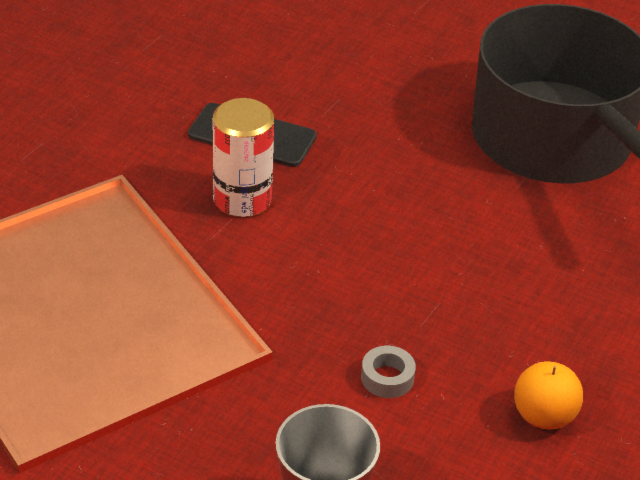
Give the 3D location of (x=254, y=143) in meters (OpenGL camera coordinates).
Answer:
(-0.070, 0.103, -1.628)

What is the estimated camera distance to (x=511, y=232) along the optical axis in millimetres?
1702

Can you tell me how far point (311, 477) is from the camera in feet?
4.648

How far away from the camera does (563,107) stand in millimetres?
1691

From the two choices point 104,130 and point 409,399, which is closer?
point 409,399

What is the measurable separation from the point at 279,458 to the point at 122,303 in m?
0.338

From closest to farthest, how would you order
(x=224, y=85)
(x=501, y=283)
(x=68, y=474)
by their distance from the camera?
(x=68, y=474) → (x=501, y=283) → (x=224, y=85)

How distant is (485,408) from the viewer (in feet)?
4.952

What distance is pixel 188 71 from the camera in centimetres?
189.5

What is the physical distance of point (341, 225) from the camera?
66.86 inches

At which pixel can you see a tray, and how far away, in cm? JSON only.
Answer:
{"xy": [104, 322], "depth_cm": 156.9}

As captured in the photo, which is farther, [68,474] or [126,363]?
[126,363]

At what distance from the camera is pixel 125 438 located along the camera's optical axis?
4.796ft

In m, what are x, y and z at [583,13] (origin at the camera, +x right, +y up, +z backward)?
(0.316, 0.272, -1.833)

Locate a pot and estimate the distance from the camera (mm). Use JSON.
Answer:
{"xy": [559, 72], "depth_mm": 1895}

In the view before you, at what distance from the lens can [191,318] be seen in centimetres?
157.9

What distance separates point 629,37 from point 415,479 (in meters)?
0.653

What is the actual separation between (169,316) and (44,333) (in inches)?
5.04

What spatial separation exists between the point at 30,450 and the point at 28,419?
0.127ft
